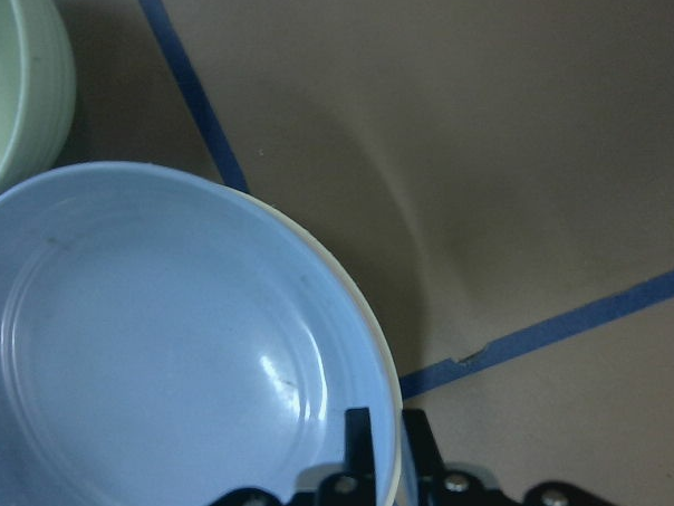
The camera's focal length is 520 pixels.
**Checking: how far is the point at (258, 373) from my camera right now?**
21.3 centimetres

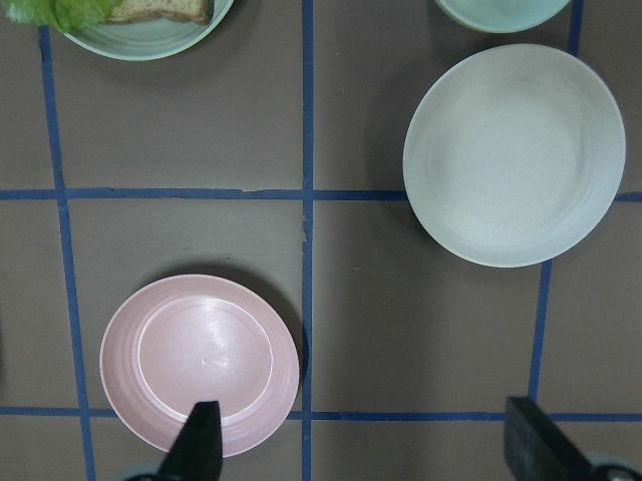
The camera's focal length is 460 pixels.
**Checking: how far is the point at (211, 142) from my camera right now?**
44.5 centimetres

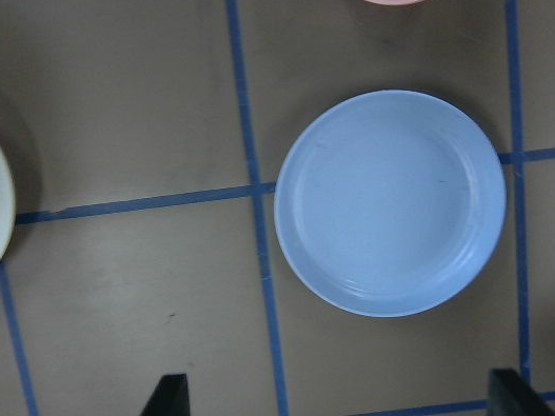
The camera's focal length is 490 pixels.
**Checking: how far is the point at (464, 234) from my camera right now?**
44.2 centimetres

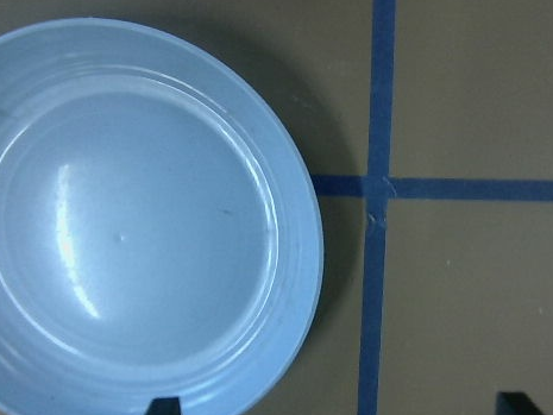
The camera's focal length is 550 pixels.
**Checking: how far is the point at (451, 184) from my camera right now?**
25.0 centimetres

